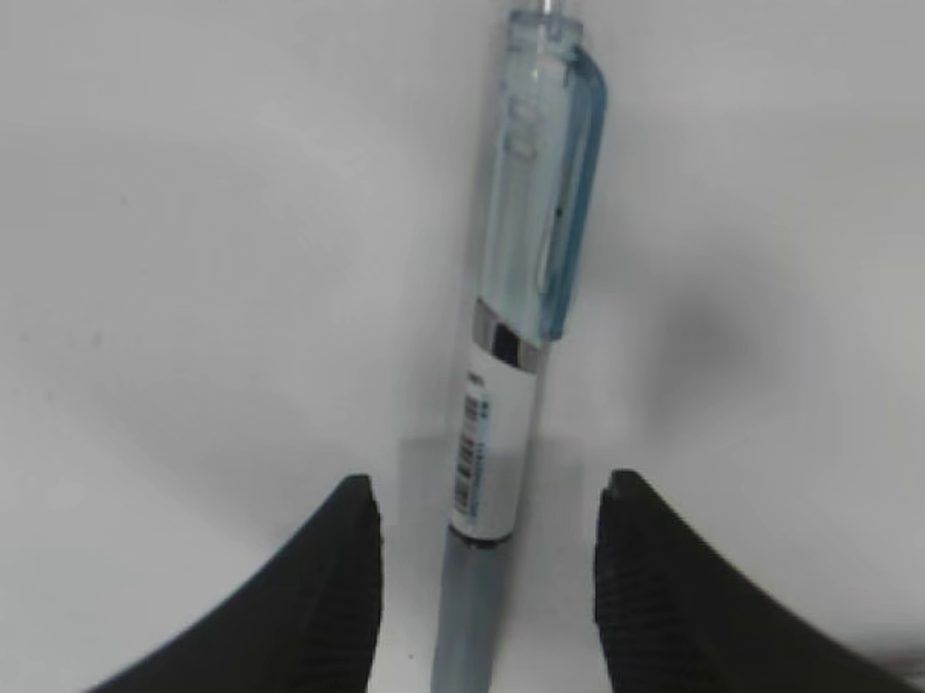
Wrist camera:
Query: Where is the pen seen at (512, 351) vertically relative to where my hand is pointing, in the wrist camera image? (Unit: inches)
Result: Up: 0.8 inches
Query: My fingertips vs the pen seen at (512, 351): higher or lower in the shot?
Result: Lower
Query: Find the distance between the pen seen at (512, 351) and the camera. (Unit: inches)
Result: Roughly 4.7 inches
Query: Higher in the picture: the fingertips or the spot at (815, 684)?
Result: The fingertips
